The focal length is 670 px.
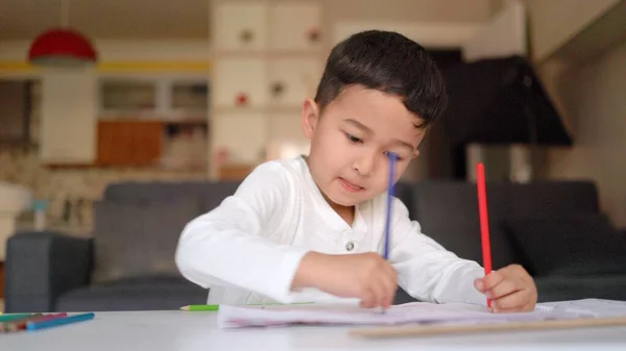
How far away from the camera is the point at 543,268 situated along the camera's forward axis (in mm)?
1859

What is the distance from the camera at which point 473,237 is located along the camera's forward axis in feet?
6.82

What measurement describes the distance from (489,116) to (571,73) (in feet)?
2.04

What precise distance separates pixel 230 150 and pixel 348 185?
3.85 metres

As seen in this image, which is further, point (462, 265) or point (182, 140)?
point (182, 140)

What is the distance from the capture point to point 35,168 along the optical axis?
6090 millimetres

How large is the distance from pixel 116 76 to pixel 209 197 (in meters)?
3.99

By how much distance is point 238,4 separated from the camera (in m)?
4.77

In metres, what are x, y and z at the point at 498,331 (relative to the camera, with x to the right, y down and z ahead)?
(0.12, 0.10, 0.45)

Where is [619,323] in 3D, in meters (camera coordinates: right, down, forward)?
(0.22, 0.11, 0.48)

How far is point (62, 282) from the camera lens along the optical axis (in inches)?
75.2

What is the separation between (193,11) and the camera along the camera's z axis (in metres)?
5.39

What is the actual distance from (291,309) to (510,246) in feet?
5.48

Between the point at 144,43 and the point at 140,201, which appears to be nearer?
the point at 140,201

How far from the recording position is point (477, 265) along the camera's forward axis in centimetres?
86

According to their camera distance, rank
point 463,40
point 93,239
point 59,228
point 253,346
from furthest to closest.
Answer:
point 59,228
point 463,40
point 93,239
point 253,346

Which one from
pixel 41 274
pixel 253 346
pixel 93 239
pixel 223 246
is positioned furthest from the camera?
pixel 93 239

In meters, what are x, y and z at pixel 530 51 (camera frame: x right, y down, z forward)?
(1.14, -0.65, 3.52)

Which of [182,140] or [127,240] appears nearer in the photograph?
[127,240]

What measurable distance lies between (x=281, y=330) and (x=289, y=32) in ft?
14.4

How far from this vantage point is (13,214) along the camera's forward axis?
141 inches

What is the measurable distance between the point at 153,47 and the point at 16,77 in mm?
1226

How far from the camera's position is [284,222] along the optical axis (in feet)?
3.11
